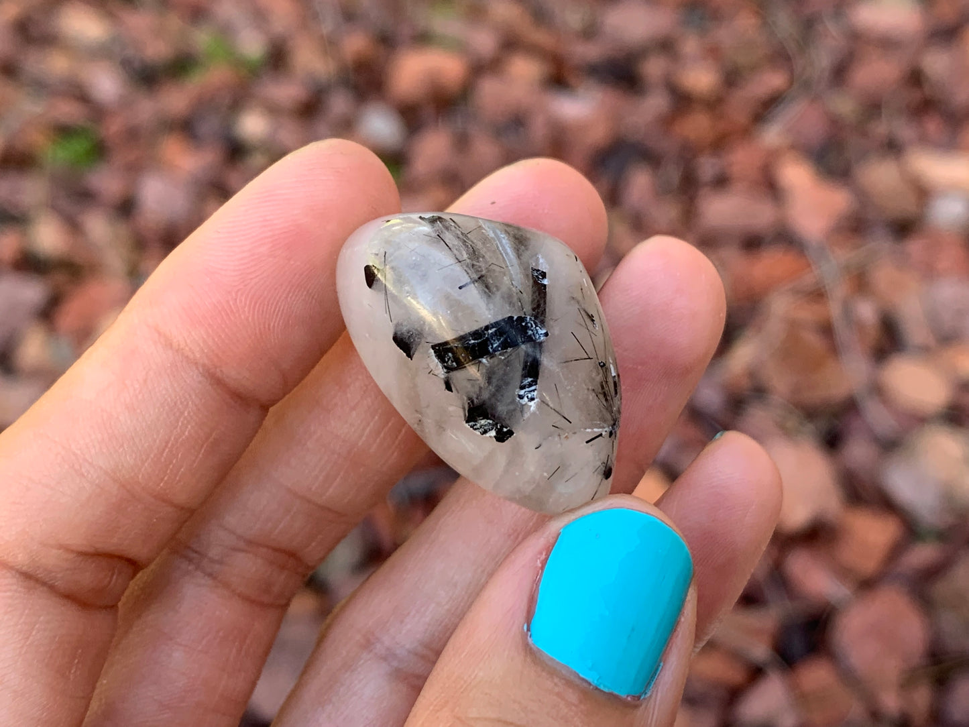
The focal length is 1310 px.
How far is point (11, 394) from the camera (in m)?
0.155
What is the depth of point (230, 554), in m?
0.124
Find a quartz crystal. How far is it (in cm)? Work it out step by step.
Pixel: (489, 352)
Edge pixels: (375, 221), (607, 489)
Span in pixels = sqrt((607 - 375)**2 + (489 - 221)**2) = 354 px
True span ~ 2.9 cm
Distance = focal length * true span / span in pixels = 1310 * 2.9 / 354 = 10.7 cm
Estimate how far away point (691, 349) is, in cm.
12.3
